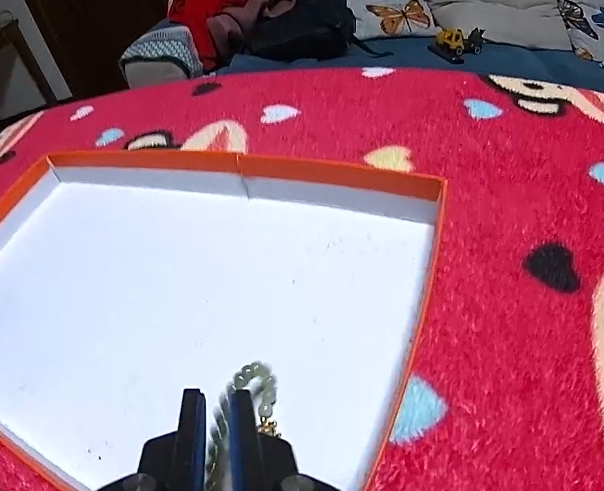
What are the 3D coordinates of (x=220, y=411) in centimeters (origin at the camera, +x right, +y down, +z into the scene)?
(-3.2, 6.7, 16.0)

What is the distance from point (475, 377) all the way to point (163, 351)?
0.462 ft

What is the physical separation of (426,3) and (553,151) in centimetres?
141.6

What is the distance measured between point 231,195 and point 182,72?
3.506 feet

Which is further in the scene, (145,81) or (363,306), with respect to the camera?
(145,81)

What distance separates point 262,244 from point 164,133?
0.598 feet

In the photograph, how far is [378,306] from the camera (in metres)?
0.188

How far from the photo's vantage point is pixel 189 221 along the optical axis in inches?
9.72

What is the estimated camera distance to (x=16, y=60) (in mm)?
2011

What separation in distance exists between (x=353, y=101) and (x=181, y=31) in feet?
3.550

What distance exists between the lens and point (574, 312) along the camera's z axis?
0.175 metres

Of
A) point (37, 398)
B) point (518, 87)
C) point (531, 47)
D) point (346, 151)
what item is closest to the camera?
point (37, 398)

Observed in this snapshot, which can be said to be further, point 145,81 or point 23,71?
point 23,71

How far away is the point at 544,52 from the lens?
3.942 ft

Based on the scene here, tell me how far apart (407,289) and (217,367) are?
93 mm

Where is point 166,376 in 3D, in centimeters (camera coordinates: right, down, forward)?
(-6.0, 5.8, 17.5)

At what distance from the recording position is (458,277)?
20.0 centimetres

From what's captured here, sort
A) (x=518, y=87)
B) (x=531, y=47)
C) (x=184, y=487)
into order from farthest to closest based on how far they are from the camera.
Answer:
(x=531, y=47) > (x=518, y=87) > (x=184, y=487)

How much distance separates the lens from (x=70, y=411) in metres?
0.166

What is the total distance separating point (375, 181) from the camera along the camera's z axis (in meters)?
0.215

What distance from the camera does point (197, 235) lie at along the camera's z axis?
237mm

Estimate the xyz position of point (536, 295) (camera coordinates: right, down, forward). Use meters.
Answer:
(0.117, 0.021, 0.186)

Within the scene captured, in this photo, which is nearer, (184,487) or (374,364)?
(184,487)
